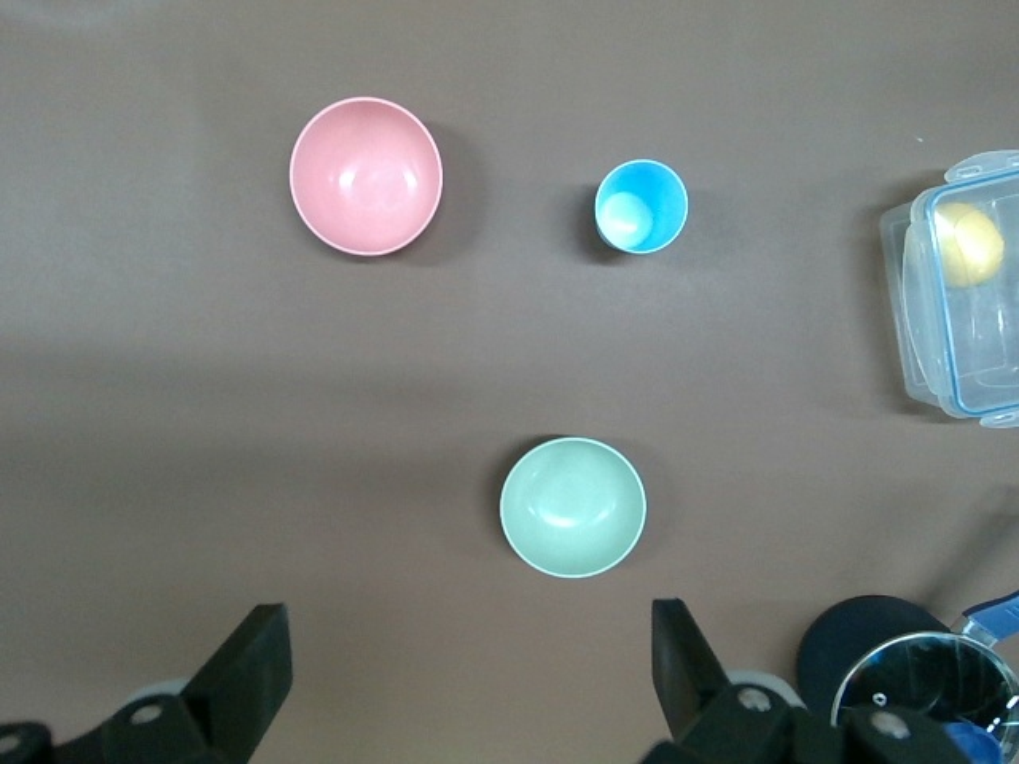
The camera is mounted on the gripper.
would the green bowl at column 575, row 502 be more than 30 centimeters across No
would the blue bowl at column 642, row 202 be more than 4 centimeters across Yes
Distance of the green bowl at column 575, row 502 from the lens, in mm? 619 millimeters
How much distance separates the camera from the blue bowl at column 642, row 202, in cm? 57.9 centimeters
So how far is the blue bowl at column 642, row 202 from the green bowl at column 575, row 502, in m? 0.298 meters
